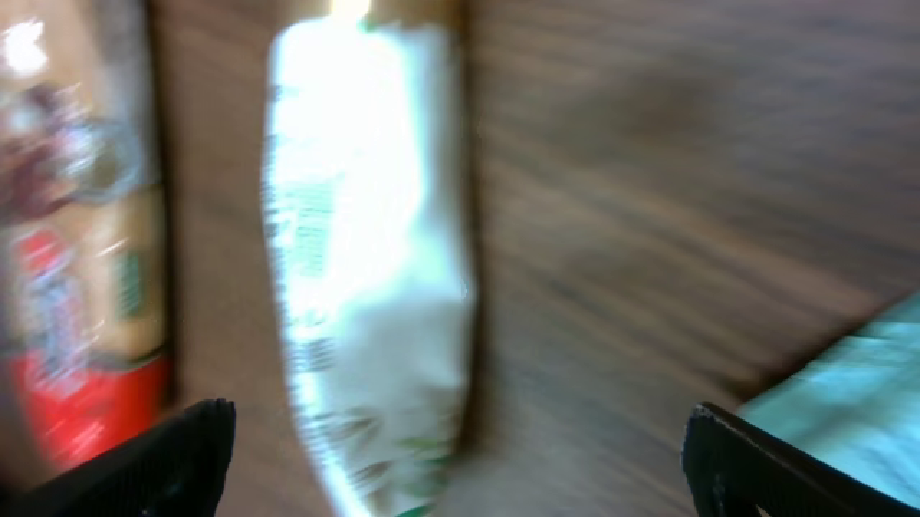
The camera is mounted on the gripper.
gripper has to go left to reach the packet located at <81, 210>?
Yep
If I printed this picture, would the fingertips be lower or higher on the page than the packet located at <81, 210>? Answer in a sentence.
The fingertips are lower in the picture.
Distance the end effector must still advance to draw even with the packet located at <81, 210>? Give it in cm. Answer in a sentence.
Ignoring sideways offset, the packet located at <81, 210> is ahead of the fingertips along the gripper's axis by 11.3 cm.
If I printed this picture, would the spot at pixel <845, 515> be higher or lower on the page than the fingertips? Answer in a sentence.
In the picture, the spot at pixel <845, 515> appears lower than the fingertips.
